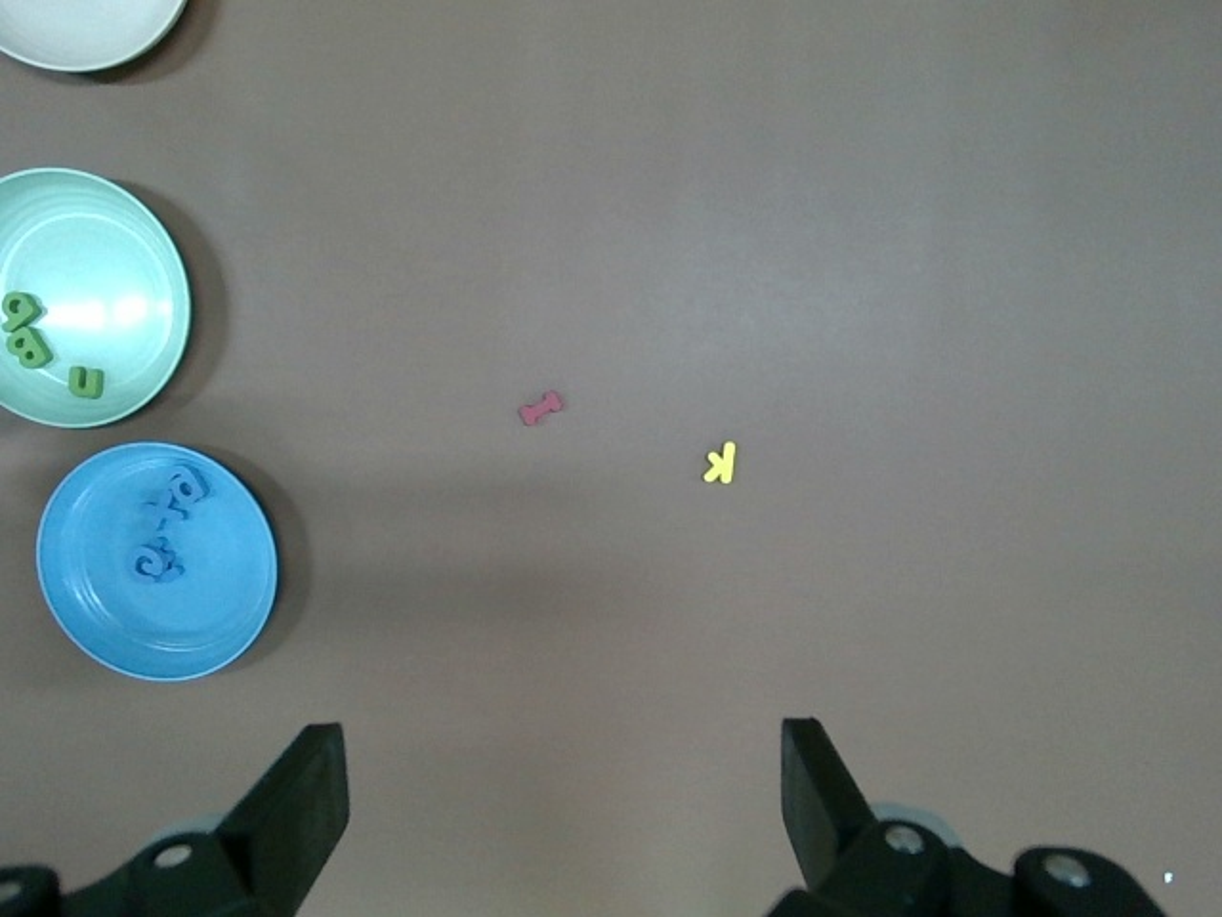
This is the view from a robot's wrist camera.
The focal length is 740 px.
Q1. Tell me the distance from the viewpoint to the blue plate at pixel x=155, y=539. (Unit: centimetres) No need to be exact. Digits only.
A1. 61

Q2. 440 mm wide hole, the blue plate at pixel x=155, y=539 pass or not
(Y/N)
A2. Y

